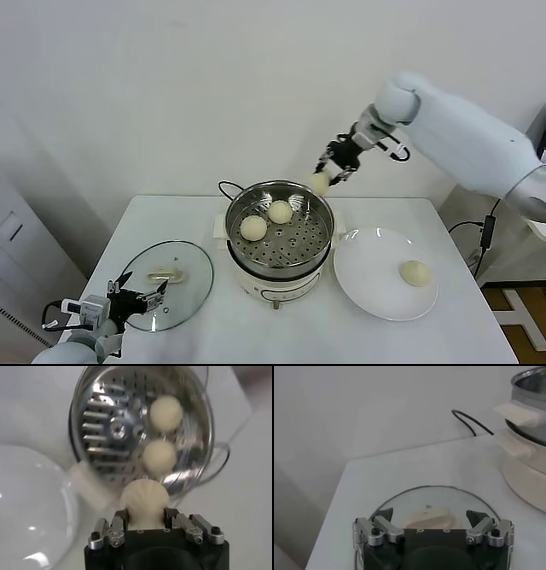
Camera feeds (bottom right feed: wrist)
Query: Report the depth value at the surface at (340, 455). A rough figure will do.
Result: about 62 cm
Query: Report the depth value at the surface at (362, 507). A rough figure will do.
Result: about 44 cm
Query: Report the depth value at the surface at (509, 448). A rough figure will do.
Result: about 32 cm
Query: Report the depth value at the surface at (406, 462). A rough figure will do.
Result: about 55 cm
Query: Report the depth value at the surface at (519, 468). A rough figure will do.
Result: about 35 cm
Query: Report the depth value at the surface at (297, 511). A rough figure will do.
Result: about 74 cm
